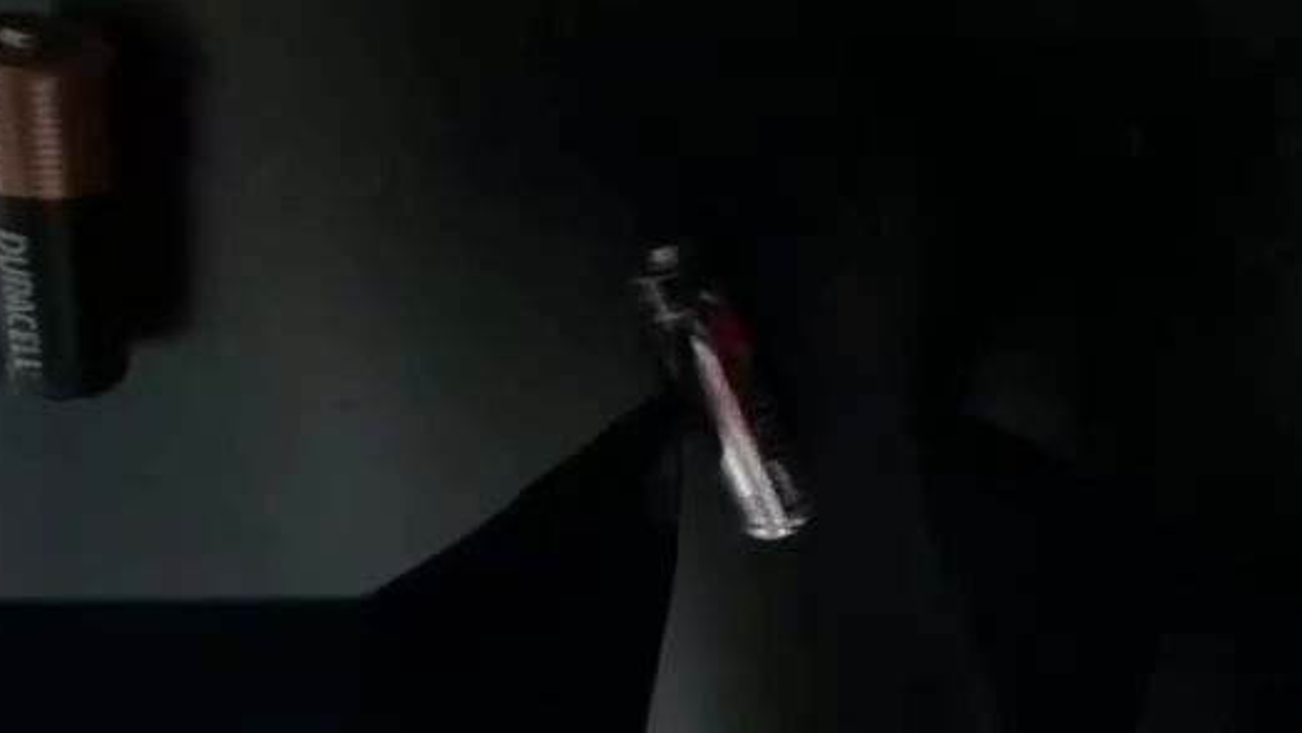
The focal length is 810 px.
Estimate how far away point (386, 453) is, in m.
0.131
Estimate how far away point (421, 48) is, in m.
0.094
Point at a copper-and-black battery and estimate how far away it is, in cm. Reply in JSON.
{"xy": [26, 60], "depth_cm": 8.7}
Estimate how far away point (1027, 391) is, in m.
0.111
